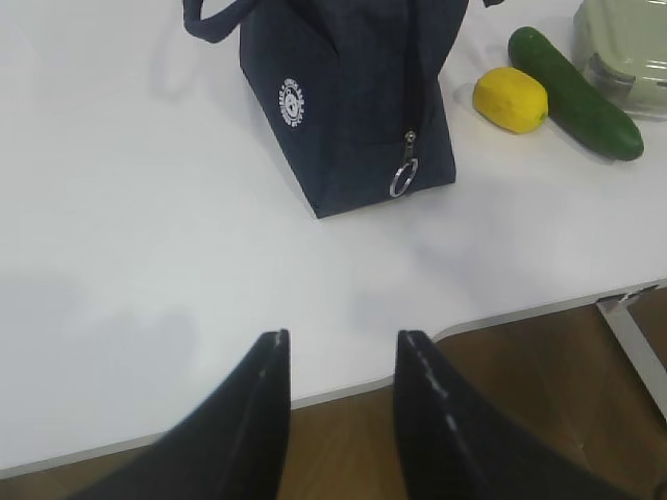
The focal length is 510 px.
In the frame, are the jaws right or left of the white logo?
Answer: right
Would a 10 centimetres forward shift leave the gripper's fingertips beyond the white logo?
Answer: no
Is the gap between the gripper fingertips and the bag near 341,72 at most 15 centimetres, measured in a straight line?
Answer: no
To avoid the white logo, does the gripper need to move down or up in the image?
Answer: down
